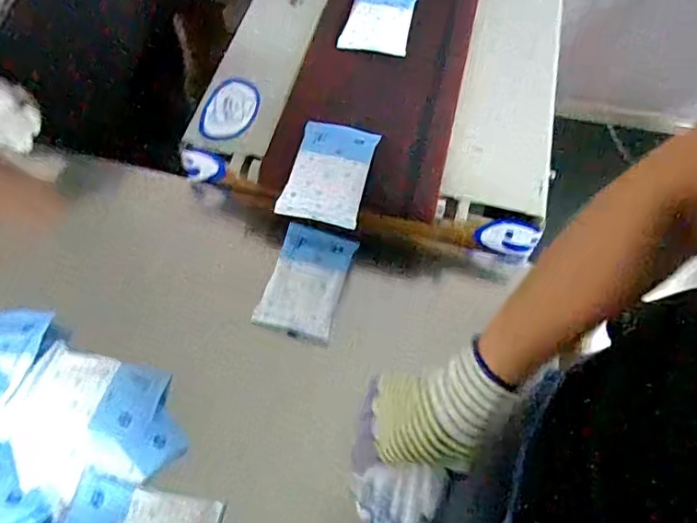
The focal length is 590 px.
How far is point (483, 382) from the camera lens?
0.476 m

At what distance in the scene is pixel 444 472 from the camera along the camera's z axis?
1.614 feet

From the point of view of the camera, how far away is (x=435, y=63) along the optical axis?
0.816 meters

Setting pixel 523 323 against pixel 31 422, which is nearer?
pixel 523 323

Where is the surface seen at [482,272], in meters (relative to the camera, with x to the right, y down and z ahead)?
(0.169, 0.013, 0.759)

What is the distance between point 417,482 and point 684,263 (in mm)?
266

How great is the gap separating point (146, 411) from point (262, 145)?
1.081 feet

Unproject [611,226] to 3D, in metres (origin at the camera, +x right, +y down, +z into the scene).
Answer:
(0.176, -0.024, 0.401)

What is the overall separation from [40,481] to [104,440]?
0.212 ft

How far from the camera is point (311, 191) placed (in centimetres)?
62.7

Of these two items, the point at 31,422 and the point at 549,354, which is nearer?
the point at 549,354

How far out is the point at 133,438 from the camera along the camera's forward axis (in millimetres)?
587

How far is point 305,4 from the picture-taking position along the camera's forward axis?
0.868m

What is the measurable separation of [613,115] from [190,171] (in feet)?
1.648

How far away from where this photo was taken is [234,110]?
2.384ft

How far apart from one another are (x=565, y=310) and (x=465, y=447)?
13.7 cm

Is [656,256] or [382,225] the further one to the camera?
[382,225]

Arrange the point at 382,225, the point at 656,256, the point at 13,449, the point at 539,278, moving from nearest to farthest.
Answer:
1. the point at 656,256
2. the point at 539,278
3. the point at 13,449
4. the point at 382,225

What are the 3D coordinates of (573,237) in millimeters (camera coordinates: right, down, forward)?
(156, -17, 416)

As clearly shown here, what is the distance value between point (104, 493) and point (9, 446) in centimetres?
11.6

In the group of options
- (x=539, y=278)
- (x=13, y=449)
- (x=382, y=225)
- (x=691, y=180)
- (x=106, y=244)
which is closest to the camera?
(x=691, y=180)

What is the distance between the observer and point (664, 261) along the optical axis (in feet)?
1.313

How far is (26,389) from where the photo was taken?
1.988 feet
